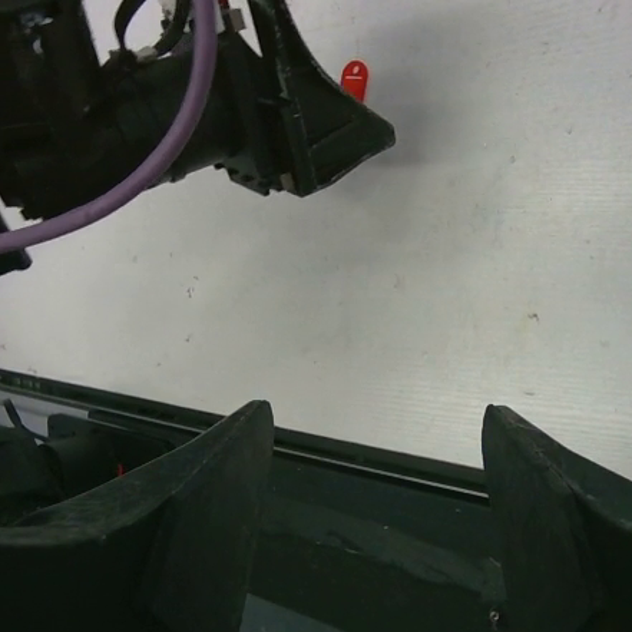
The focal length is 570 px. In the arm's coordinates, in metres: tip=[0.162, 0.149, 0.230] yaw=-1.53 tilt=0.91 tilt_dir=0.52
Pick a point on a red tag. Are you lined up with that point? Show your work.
Red tag: at (356, 70)
Going straight down, the gripper lands at: (570, 343)
Offset right in the picture: about -0.156 m
Offset up in the picture: about 0.192 m
Picture right, in the arm's axes = (cos(yaw), sin(yaw)) = (cos(-1.53), sin(-1.53)) = (0.041, -0.999)
Picture up, in the arm's axes = (-sin(yaw), cos(yaw)) = (0.999, 0.041)
Move = offset right * picture right + offset up * picture up = -0.156 * (0.041, -0.999) + 0.192 * (0.999, 0.041) = (0.185, 0.164) m
New position = tip + move = (0.162, 0.149) + (0.185, 0.164) = (0.347, 0.313) m
Length of the move = sqrt(0.185^2 + 0.164^2) = 0.247 m
Lined up (within 0.02 m)? 0.247 >= 0.02, so no
